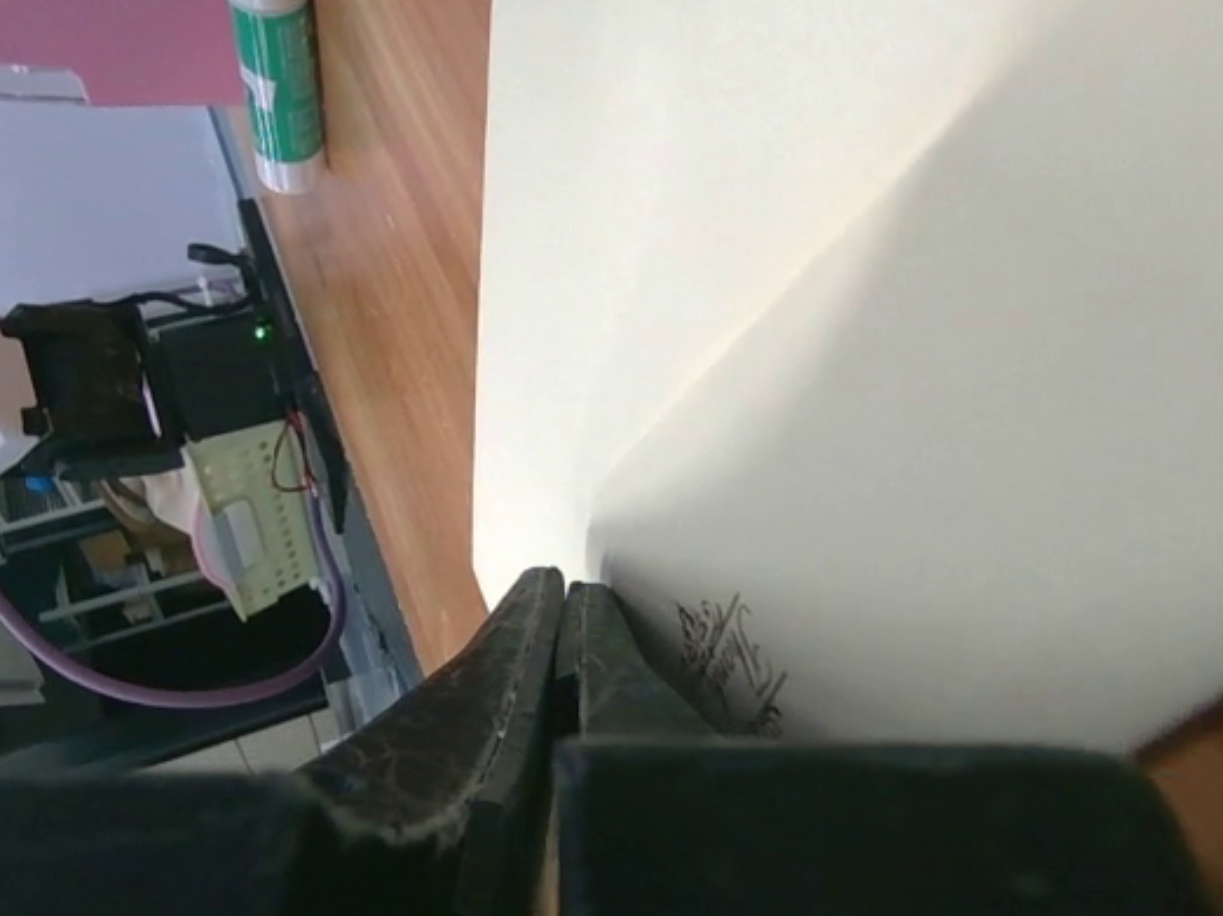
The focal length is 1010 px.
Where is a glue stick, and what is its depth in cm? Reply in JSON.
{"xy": [282, 78], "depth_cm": 25.7}
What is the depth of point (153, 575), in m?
3.948
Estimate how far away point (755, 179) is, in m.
0.081
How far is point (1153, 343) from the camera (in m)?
0.051
